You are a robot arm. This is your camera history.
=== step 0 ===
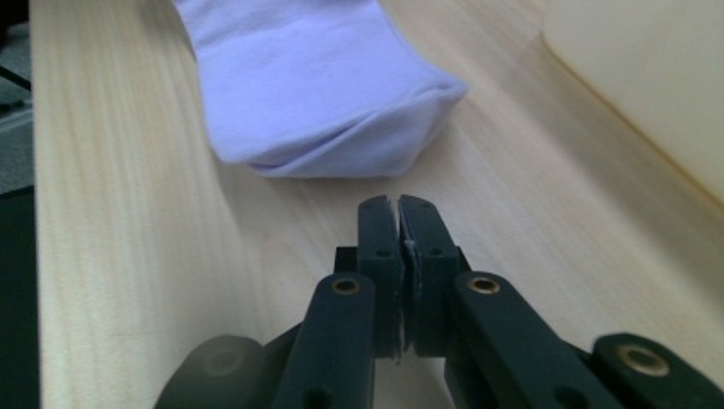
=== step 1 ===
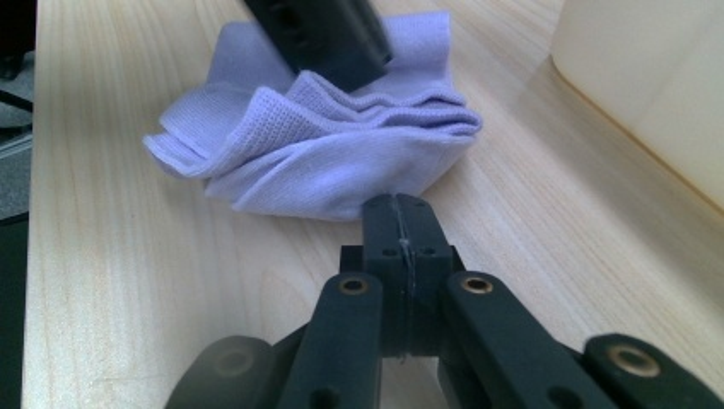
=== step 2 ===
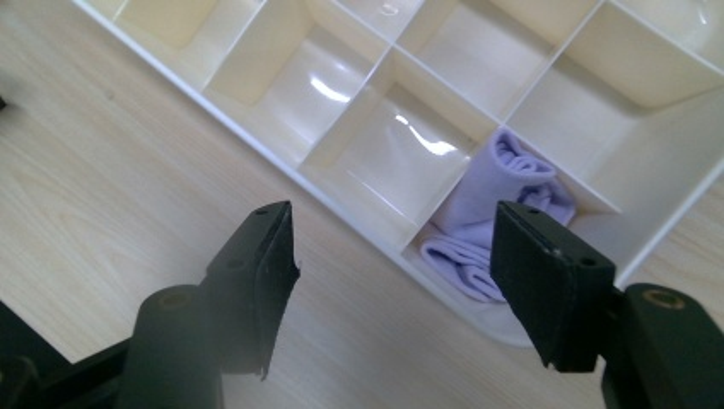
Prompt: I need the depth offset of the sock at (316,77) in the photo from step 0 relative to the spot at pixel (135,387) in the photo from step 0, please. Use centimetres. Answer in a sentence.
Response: The difference in camera distance, the sock at (316,77) in the photo from step 0 minus the spot at pixel (135,387) in the photo from step 0, is 3.5 cm.

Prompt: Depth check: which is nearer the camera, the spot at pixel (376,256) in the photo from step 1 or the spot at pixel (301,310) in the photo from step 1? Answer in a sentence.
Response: Weighing the spot at pixel (376,256) in the photo from step 1 against the spot at pixel (301,310) in the photo from step 1 for camera distance, the nearer is the spot at pixel (376,256) in the photo from step 1.

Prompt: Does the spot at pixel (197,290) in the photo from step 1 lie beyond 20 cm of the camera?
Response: No

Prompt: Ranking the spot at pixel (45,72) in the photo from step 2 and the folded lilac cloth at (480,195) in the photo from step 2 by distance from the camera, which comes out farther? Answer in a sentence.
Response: Checking the spot at pixel (45,72) in the photo from step 2 against the folded lilac cloth at (480,195) in the photo from step 2, the farther from the camera turns out to be the spot at pixel (45,72) in the photo from step 2.

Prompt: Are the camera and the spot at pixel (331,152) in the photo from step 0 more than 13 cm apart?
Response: No

